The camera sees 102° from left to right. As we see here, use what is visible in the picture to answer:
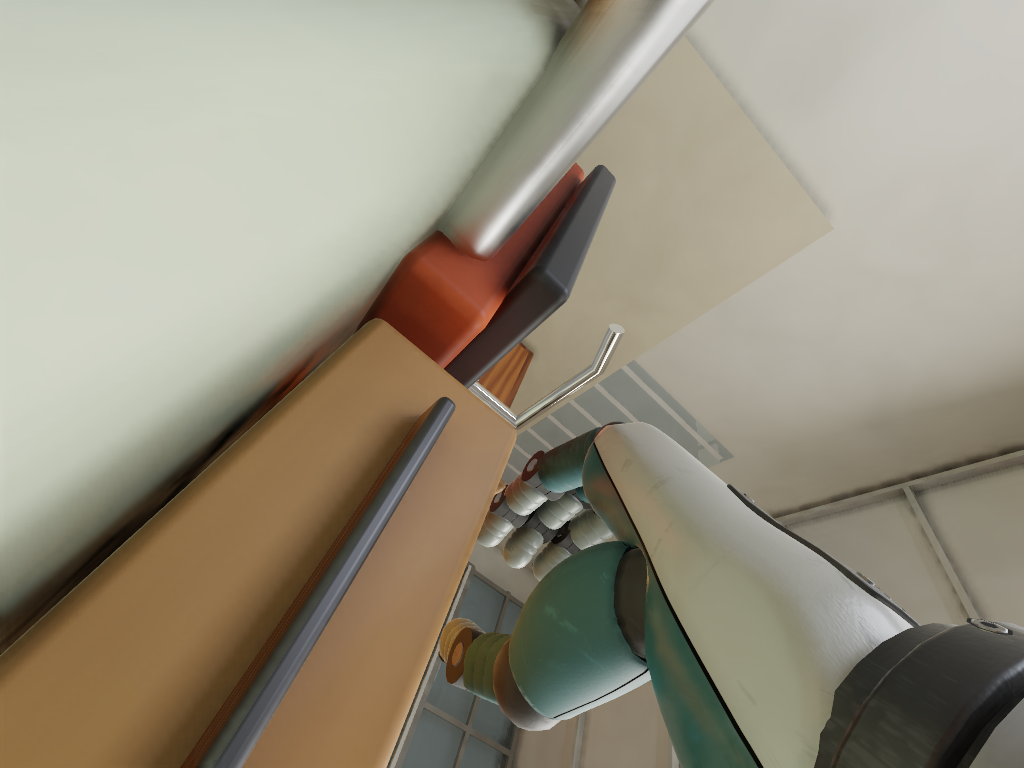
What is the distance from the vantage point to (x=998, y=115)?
120.5cm

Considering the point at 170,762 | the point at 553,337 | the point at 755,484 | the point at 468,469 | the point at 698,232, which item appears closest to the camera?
the point at 170,762

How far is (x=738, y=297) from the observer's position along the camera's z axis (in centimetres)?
172.7

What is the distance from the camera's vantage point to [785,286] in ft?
5.41

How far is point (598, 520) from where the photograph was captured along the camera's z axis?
18.6 centimetres

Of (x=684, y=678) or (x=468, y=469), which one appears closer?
(x=684, y=678)

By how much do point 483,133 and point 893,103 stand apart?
1.81m

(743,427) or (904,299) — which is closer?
(904,299)

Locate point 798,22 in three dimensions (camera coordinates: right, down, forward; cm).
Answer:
(83.3, -105.0, 120.7)

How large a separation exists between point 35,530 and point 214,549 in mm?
24

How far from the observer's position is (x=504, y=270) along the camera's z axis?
14.5 centimetres

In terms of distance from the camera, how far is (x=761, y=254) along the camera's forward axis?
1.52m

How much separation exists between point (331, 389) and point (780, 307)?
199.7 cm

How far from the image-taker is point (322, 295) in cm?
8.0

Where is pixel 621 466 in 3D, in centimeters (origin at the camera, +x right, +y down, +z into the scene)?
(3.0, 2.3, 11.5)

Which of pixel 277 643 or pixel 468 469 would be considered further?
pixel 468 469

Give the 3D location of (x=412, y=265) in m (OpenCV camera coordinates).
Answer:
(-0.029, -0.034, 0.120)

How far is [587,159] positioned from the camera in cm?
149.8

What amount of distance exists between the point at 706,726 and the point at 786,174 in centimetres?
172.6

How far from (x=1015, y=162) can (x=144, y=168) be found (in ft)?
6.82

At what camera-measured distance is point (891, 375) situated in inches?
68.55

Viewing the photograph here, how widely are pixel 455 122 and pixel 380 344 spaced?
6.0 centimetres

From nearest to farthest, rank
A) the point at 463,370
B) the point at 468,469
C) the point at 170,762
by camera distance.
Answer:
the point at 170,762, the point at 468,469, the point at 463,370
